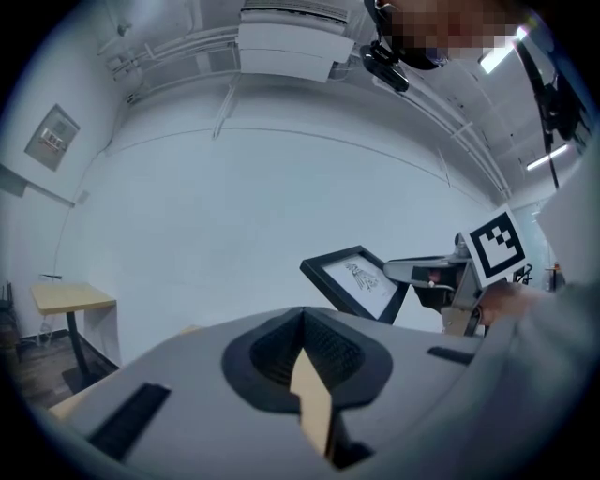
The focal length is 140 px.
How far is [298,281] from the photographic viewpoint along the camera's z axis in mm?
681

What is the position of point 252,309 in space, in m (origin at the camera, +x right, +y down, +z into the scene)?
(-0.235, 0.342, 0.619)

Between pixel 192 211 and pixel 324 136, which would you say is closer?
pixel 192 211

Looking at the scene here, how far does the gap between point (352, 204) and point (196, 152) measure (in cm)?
105.0

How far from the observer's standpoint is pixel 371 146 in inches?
36.99

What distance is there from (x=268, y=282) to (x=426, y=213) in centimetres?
127.7

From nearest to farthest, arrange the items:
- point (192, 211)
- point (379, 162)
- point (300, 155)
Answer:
point (192, 211) < point (300, 155) < point (379, 162)

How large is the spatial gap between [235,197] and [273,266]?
41.8 centimetres

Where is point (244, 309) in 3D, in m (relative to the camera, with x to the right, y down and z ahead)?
(-0.276, 0.343, 0.613)

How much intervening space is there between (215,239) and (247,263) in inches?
8.15

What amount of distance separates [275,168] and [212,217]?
0.45 m

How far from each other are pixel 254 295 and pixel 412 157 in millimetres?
1706

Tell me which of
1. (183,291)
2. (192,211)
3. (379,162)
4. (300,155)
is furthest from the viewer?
(379,162)

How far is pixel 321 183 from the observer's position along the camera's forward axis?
79.7cm

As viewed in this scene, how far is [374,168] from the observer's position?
89.8 cm

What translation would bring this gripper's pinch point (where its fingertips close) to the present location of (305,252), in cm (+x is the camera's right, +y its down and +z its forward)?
(1.0, 1.7, 60.2)

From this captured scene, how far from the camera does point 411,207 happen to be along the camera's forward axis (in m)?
0.90

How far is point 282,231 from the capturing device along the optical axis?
712mm

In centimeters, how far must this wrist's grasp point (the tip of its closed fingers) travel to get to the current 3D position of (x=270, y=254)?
59.5

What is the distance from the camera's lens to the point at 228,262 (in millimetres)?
640

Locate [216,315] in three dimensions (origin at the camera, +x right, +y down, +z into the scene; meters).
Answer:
(-0.419, 0.377, 0.583)

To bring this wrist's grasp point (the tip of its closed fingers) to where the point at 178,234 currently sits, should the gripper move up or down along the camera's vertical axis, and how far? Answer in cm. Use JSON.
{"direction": "up", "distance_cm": 7.5}

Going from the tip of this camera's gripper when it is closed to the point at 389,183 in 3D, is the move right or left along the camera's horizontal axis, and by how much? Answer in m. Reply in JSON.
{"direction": "right", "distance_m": 0.634}

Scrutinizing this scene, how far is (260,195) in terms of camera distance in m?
0.72

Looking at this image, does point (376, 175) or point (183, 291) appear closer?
point (183, 291)

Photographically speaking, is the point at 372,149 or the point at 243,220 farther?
the point at 372,149

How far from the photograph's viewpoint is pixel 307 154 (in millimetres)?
820
